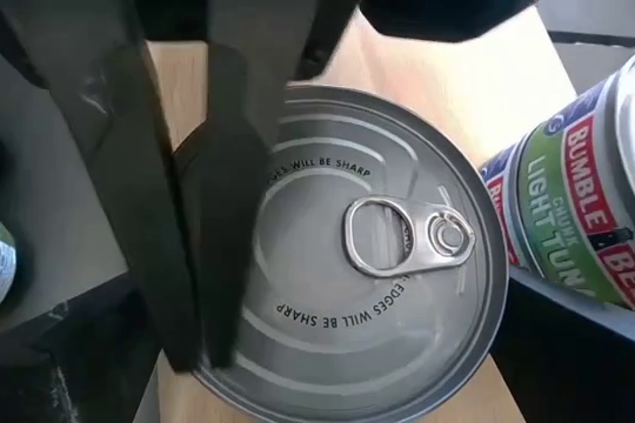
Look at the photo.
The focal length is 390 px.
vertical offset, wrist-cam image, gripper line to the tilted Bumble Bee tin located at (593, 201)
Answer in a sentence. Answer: Relative to where the jaws point in the wrist view, the tilted Bumble Bee tin located at (593, 201) is 2.6 centimetres up.
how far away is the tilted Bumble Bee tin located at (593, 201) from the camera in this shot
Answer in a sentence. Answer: The tilted Bumble Bee tin located at (593, 201) lies at roughly 9.0 centimetres from the camera.
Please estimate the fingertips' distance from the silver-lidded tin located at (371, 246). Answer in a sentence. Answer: Measured from the fingertips, the silver-lidded tin located at (371, 246) is 2.0 centimetres away.
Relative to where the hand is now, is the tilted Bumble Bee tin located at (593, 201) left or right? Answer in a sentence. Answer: With respect to the fingers, the tilted Bumble Bee tin located at (593, 201) is located on the right.
